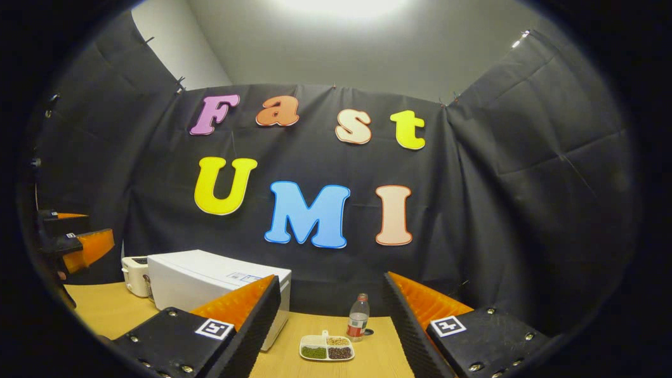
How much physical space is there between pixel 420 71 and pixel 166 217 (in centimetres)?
270.3

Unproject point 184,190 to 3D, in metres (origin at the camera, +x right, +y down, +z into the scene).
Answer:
(-0.770, 0.006, 0.832)

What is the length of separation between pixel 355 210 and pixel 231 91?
3.601 ft

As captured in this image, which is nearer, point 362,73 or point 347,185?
point 347,185

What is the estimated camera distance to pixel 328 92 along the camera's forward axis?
105.3cm

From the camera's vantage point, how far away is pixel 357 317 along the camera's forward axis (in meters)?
0.49

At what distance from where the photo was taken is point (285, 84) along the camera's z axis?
3.481ft

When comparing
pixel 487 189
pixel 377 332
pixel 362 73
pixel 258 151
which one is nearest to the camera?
pixel 377 332

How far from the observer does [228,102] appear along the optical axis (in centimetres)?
98.9

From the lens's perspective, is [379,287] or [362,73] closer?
[379,287]

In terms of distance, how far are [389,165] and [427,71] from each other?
5.908 feet

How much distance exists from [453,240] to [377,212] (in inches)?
15.43

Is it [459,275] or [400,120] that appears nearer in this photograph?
[459,275]

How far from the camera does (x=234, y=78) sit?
2.17 m

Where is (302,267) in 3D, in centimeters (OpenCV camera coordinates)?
(-13.8, 37.5, 78.3)

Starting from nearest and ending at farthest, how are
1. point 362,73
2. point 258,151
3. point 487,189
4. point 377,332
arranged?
point 377,332
point 487,189
point 258,151
point 362,73

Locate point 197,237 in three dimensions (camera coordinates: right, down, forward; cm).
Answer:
(-66.4, 26.3, 78.4)

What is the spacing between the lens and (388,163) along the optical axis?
92.9cm

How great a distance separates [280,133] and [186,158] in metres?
0.56

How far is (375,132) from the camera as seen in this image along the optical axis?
98.5cm

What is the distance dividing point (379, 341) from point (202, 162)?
1.18m

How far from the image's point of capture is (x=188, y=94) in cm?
100.6

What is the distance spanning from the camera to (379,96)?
107.1 cm
